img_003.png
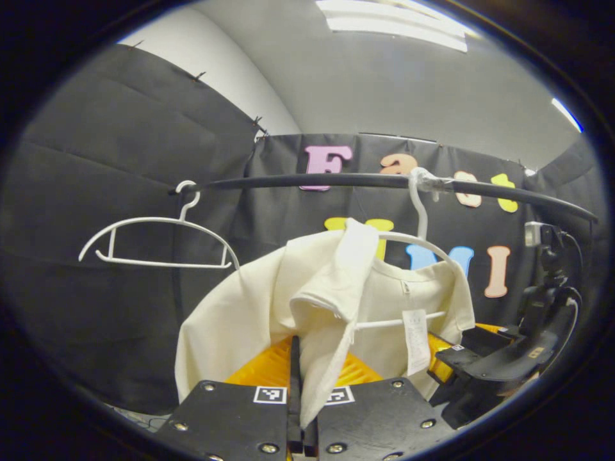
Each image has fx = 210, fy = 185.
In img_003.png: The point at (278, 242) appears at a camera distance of one hundred six centimetres.
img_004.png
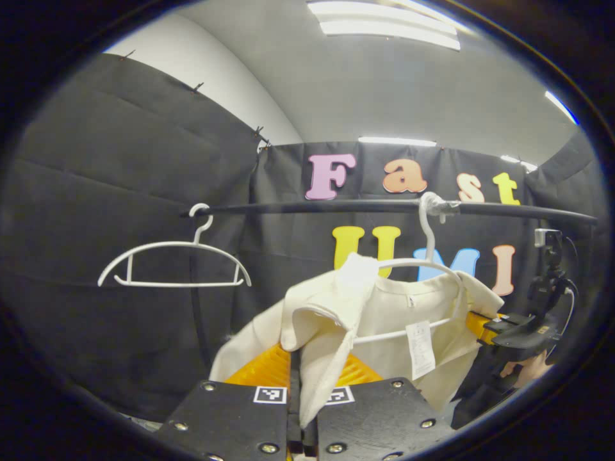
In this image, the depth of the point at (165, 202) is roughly seventy-one centimetres.
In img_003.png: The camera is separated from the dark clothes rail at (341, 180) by twenty-six centimetres.
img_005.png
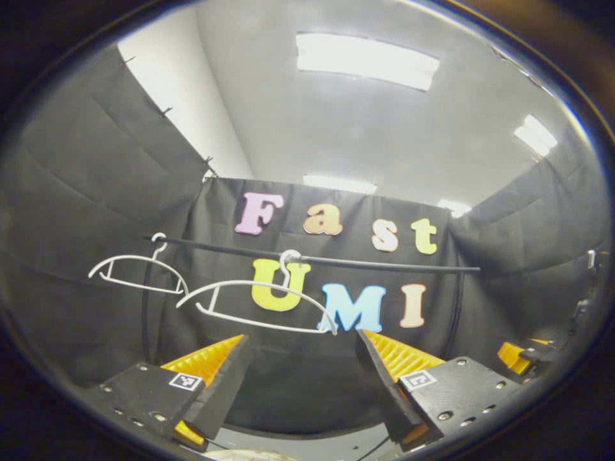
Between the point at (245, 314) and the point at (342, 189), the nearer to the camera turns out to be the point at (245, 314).
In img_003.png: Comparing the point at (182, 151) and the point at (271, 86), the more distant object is the point at (271, 86).
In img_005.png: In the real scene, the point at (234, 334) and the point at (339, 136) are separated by two hundred forty centimetres, point to point.
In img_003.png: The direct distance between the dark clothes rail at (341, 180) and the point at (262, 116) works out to one hundred eighty centimetres.
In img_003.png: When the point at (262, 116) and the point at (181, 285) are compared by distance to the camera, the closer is the point at (181, 285).
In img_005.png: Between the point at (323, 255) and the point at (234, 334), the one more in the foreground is the point at (234, 334).
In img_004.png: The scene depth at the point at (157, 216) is sixty-six centimetres.
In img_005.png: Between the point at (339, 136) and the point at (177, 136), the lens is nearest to the point at (177, 136).
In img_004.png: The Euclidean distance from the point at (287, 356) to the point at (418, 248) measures ninety-nine centimetres.
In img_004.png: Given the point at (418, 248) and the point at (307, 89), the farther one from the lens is the point at (307, 89).
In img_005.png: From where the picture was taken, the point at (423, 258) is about one hundred eighteen centimetres away.
